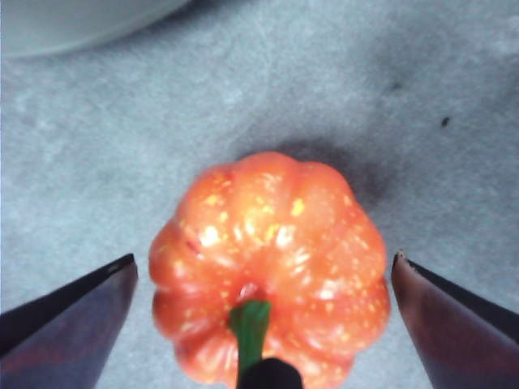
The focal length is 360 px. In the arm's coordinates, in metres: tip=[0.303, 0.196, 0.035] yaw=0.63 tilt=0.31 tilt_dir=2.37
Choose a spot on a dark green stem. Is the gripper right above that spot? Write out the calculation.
Dark green stem: pixel (249, 318)
Going straight down, the gripper lands at: (265, 263)
Offset right in the picture ≈ -0.002 m
Offset up in the picture ≈ -0.006 m
Picture right, in the arm's axes = (cos(yaw), sin(yaw)) = (cos(0.63), sin(0.63)) = (0.808, 0.589)
Picture up, in the arm's axes = (-sin(yaw), cos(yaw)) = (-0.589, 0.808)
Move = offset right × picture right + offset up × picture up = -0.002 × (0.808, 0.589) + (-0.006) × (-0.589, 0.808) = (0.002, -0.006) m
Goal = tip + move = (0.303, 0.196) + (0.002, -0.006) = (0.305, 0.190) m
Distance to move = √(0.002² + (-0.006)²) = 0.006 m
Lined up (within 0.02 m)? 0.006 < 0.02, so yes
